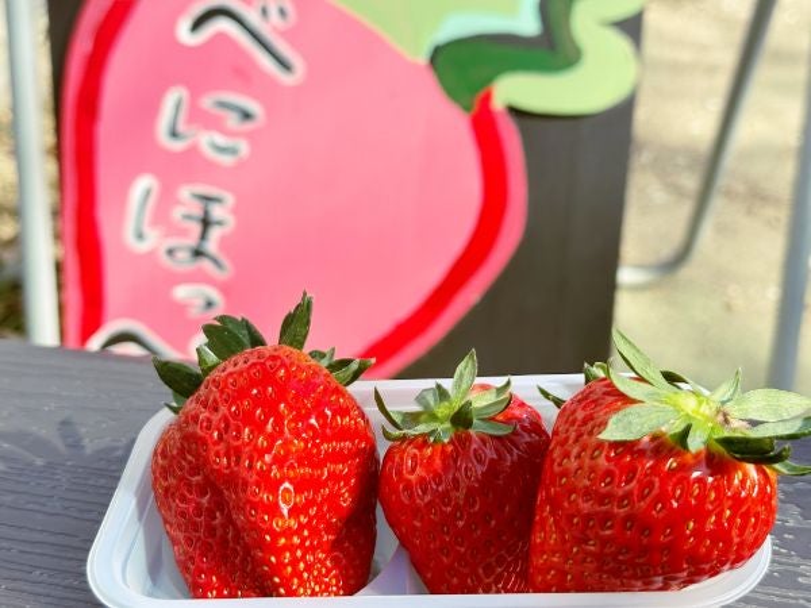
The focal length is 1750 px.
camera to the white plastic tray distance pls
Use inches. Return JSON.
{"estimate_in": 15.7}
Distance of the spot at column 241, row 487 relative to the spot at column 362, row 453 in inches? Return JSON.
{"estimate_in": 1.2}
At what distance from the camera does the strawberry calyx at pixel column 242, row 341 appear in inches? Return JSON.
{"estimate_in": 15.9}
What distance is the strawberry at pixel column 268, row 465 from the camera at in inches? Return JSON.
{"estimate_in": 14.7}
Please report the distance between the lens and the spot at column 626, row 423. Use inches. Return JSON.
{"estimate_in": 13.9}
Could you estimate how far the spot at column 362, row 453 is from the camera in inches? Return JSON.
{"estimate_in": 15.4}
How far from the camera would you say the spot at column 233, row 514 is in inches? Return JSON.
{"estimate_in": 15.0}
What's the z-distance of the spot at column 241, row 487 from the camera in inches? Return JSON.
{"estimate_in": 14.7}
